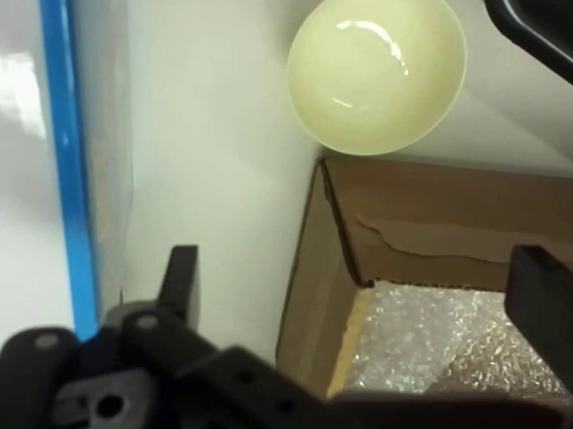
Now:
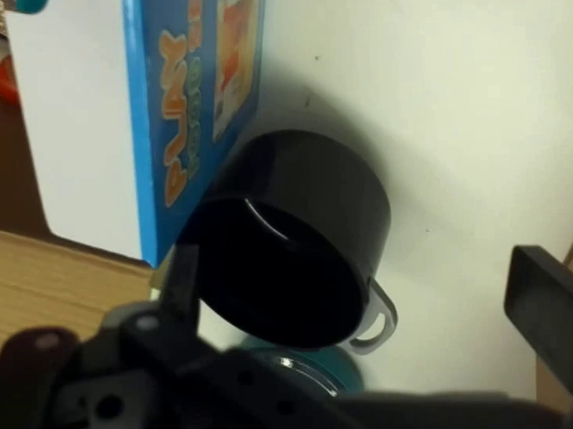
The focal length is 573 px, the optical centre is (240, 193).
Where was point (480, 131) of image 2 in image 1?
[183, 196]
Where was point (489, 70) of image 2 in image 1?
[178, 139]
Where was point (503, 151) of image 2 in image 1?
[208, 212]
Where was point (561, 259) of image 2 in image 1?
[281, 300]
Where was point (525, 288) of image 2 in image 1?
on the gripper
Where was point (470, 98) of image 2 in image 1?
[166, 166]
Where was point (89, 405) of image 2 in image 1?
on the gripper
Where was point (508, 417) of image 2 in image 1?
on the gripper
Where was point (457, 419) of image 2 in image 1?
on the gripper
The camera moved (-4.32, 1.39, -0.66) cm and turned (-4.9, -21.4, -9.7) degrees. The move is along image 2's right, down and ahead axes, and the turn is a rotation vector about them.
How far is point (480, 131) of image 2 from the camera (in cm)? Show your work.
In image 1: (183, 196)
Lens distortion: small
Corrected for the turn = (183, 196) rotated by (4.9, 21.4, 9.7) degrees = (405, 155)
Disparity in x = 405 - 480 = -75 px
Pixels from centre = 405 - 240 = 165 px
Depth = (focal length × move right - pixels from centre × move ahead) / disparity = (573 × (-4.32) - 165 × (-0.66)) / (-75) = (-2475.36 - (-108.9)) / (-75) = -2366.46 / (-75) = 31.6 cm
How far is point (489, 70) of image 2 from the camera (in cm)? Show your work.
In image 1: (178, 139)
Lens distortion: small
Corrected for the turn = (178, 139) rotated by (4.9, 21.4, 9.7) degrees = (411, 95)
Disparity in x = 411 - 489 = -78 px
Pixels from centre = 411 - 240 = 171 px
Depth = (focal length × move right - pixels from centre × move ahead) / disparity = (573 × (-4.32) - 171 × (-0.66)) / (-78) = (-2475.36 - (-112.86)) / (-78) = -2362.5 / (-78) = 30.3 cm
